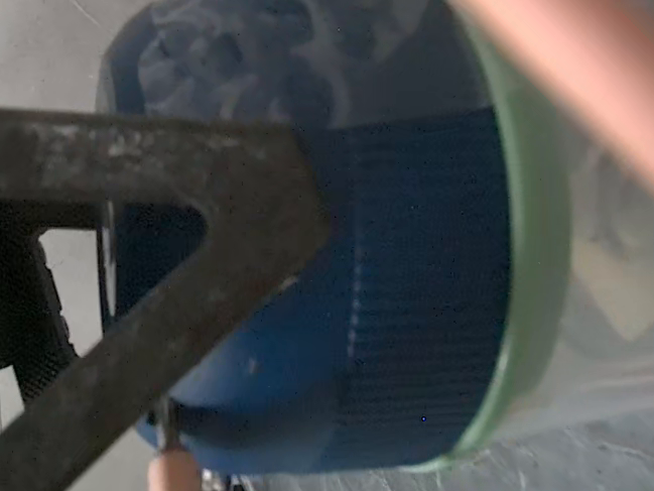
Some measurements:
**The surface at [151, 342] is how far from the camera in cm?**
~7.9 centimeters

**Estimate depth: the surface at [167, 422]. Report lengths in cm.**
~9.3 centimeters

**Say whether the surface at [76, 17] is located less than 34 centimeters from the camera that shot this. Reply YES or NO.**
NO

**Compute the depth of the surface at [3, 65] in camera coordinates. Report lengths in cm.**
~50.4 centimeters

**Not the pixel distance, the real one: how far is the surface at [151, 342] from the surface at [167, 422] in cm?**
~1.8 centimeters

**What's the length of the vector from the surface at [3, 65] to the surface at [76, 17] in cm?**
~6.9 centimeters

